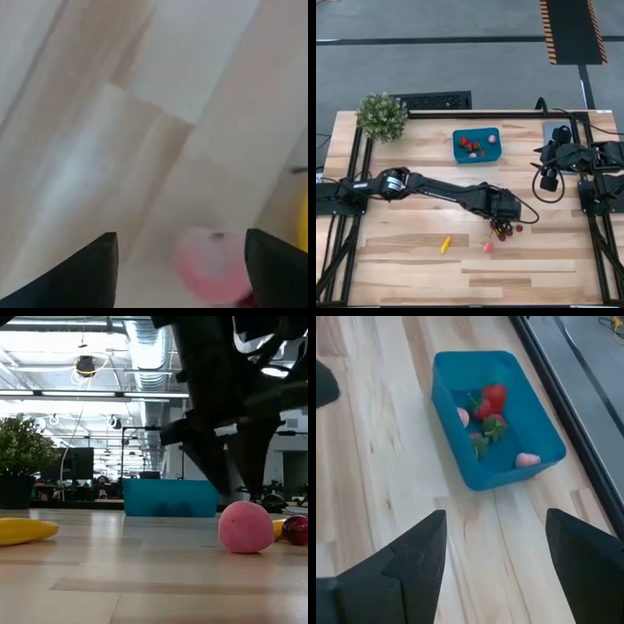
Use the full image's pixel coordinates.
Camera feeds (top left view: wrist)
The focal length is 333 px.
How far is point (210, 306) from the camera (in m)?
0.15
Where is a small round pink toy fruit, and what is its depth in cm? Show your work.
Position in the image: (213, 264)
Edges: (205, 228), (217, 303)
Span in pixels = √((217 − 205)² + (303 − 228)²) = 76 px
True span ≈ 2.9 cm
Depth = focal length × true span / span in pixels = 333 × 2.9 / 76 = 12.7 cm
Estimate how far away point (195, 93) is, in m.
0.15
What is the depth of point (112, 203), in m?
0.15
